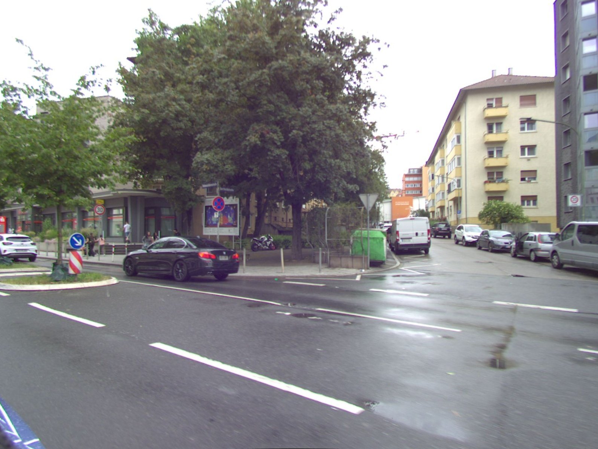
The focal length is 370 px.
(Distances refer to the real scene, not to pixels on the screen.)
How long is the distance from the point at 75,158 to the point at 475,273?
1391 cm

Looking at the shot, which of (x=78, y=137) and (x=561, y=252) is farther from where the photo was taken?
(x=561, y=252)

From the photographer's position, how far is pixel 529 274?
13822 millimetres

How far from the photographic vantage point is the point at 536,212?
146 feet

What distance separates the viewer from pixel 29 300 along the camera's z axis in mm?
7861

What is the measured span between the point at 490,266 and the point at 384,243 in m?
4.90

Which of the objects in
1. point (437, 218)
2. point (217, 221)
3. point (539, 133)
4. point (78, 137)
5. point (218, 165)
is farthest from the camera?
point (437, 218)

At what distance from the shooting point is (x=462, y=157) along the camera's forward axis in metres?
50.2

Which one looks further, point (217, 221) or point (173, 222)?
point (173, 222)

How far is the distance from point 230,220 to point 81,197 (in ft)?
30.2

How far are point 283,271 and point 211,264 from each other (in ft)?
15.2

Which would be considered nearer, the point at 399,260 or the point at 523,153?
the point at 399,260

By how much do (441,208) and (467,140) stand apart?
26.4 m

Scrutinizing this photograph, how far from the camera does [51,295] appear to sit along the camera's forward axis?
8.77 metres

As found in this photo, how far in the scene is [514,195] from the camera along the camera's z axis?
4516cm

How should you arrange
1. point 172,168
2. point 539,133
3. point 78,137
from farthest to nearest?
point 539,133 → point 172,168 → point 78,137

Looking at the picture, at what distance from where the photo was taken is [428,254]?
2315 cm

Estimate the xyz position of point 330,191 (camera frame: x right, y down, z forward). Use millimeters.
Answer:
(1579, -1574, 18529)

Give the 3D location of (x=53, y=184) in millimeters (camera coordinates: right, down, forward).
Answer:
(-6602, -1038, 9978)

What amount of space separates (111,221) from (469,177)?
40.7 metres

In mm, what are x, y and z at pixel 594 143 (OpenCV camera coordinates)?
(20800, -5521, 26383)

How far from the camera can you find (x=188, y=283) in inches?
446

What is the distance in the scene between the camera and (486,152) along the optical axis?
46.1 m
